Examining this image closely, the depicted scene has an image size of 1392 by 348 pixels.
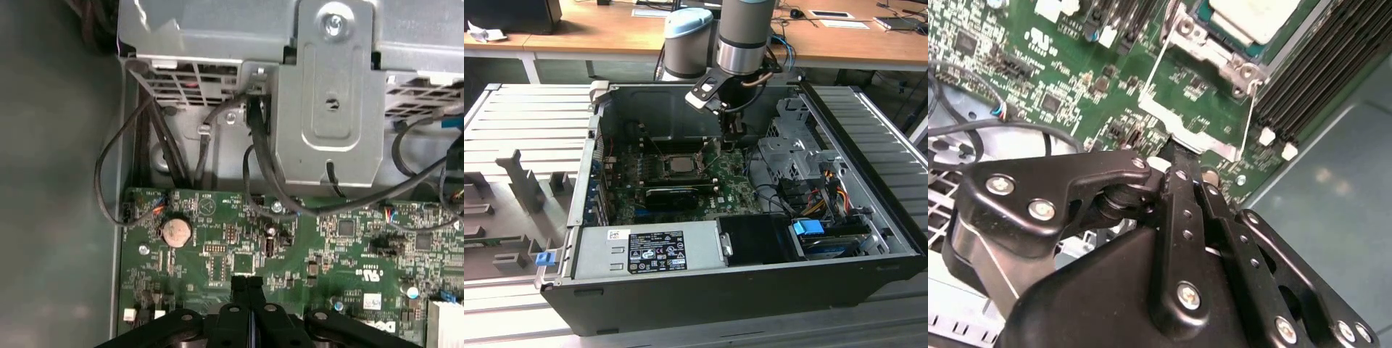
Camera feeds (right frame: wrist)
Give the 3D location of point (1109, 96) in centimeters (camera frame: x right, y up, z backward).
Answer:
(-3.3, 5.0, -19.0)

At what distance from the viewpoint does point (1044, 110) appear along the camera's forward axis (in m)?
0.195

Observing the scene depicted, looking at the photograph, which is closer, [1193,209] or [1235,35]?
[1193,209]

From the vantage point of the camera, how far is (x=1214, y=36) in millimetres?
167

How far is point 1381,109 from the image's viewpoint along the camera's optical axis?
0.535 ft

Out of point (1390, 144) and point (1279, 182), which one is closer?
point (1390, 144)

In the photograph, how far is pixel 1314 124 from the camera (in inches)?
7.73

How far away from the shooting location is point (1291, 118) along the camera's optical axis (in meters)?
0.191

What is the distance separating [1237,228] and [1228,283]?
0.023 m

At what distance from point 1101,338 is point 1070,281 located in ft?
0.042

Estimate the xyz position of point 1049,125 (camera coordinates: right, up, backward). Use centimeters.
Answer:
(-7.6, 3.3, -20.0)

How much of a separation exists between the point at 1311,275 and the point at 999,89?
20.3cm

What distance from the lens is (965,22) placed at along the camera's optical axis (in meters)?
0.167

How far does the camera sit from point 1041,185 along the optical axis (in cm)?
7.6

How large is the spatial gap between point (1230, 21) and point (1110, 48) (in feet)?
0.235

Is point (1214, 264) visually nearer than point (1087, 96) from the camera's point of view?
Yes

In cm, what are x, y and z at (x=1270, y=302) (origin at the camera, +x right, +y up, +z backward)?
(2.8, -3.3, -7.2)

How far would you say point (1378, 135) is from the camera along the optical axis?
0.157 meters

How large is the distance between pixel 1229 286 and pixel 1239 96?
0.454 ft

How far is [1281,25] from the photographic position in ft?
0.523

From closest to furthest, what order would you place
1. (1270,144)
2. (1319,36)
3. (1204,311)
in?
(1204,311)
(1319,36)
(1270,144)

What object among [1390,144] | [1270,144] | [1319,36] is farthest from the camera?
[1270,144]

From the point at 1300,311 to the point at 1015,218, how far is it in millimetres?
91
